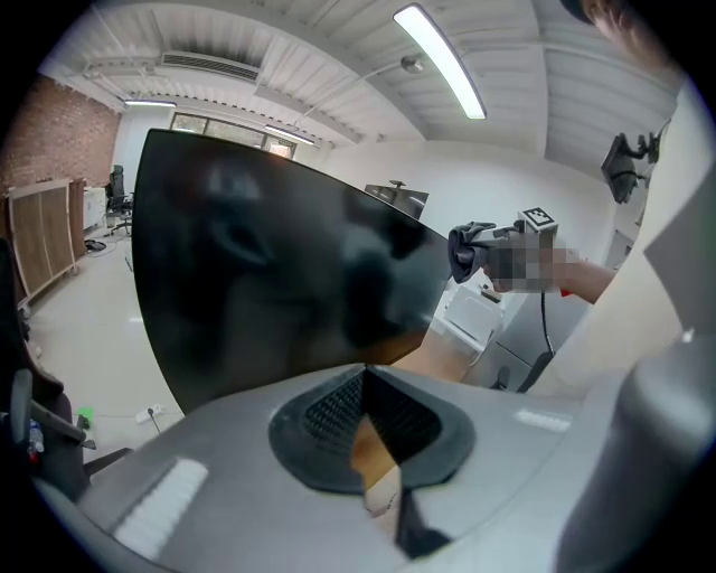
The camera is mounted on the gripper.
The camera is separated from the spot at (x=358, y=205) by 177 mm.
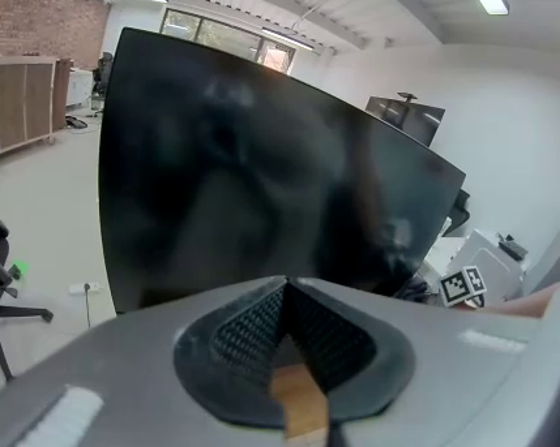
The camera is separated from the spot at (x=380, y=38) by 2233 mm.
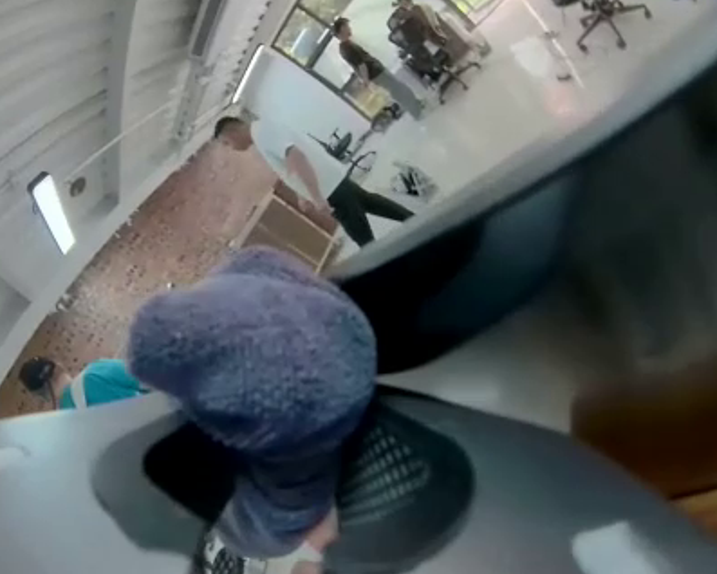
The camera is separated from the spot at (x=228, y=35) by 1961 mm.
